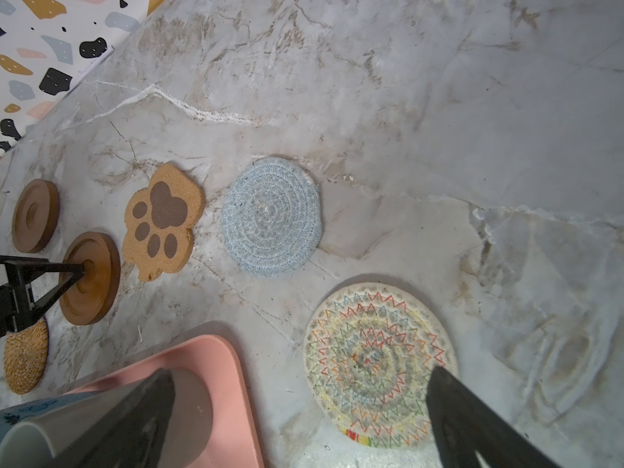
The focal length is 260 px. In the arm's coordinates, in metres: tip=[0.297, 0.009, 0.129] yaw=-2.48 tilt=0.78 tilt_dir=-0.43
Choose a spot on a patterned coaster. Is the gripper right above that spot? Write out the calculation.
Patterned coaster: pixel (373, 361)
Spot straight below the gripper: (363, 336)
Offset right in the picture ≈ 0.006 m
Offset up in the picture ≈ -0.016 m
Picture right, in the arm's axes = (cos(yaw), sin(yaw)) = (cos(-2.48), sin(-2.48)) = (-0.789, -0.614)
Picture up, in the arm's axes = (-sin(yaw), cos(yaw)) = (0.614, -0.789)
Move = offset right · picture right + offset up · picture up = 0.006 · (-0.789, -0.614) + (-0.016) · (0.614, -0.789) = (-0.015, 0.009) m
Goal = tip + move = (0.297, 0.009) + (-0.015, 0.009) = (0.282, 0.018) m
Length of the move = √((-0.015)² + 0.009²) = 0.017 m
Lined up (within 0.02 m)? 0.017 < 0.02, so yes
